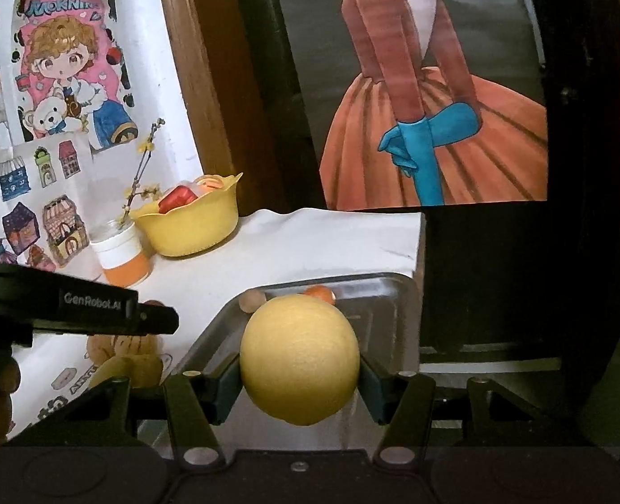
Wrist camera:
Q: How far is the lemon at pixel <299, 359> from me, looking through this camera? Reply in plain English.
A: 11.1 centimetres from the camera.
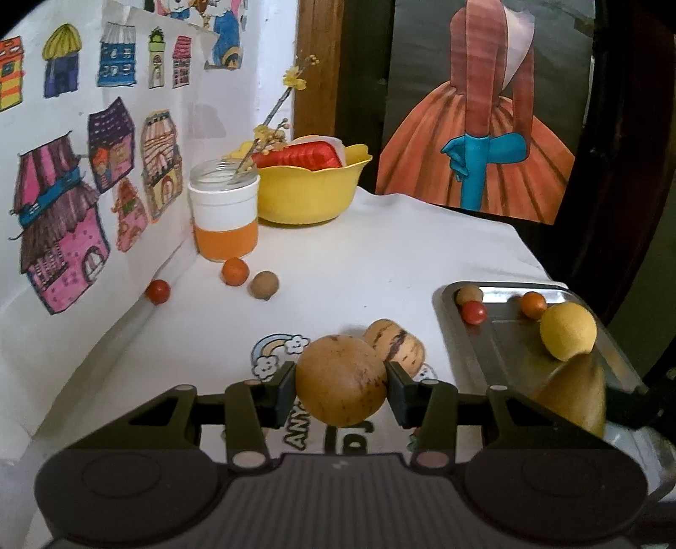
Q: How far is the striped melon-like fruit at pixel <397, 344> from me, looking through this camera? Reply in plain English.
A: 21.1 centimetres from the camera.
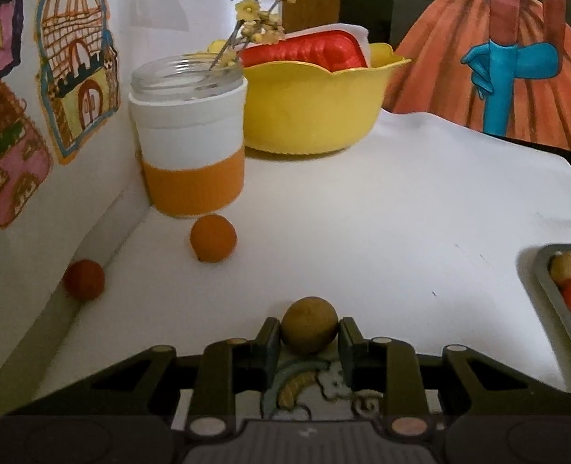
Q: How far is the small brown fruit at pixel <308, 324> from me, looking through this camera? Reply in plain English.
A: 14.8 centimetres from the camera.
